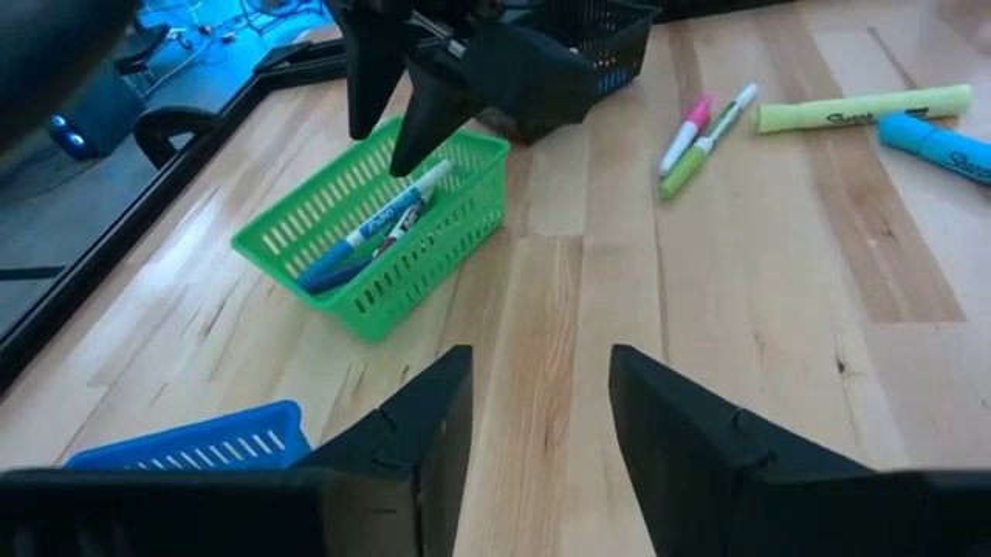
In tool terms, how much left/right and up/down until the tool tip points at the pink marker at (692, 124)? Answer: 124mm to the right; 41mm up.
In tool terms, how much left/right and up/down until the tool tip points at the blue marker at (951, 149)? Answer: 240mm to the right; 31mm up.
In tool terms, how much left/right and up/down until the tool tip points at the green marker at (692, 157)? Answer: 116mm to the right; 22mm up.
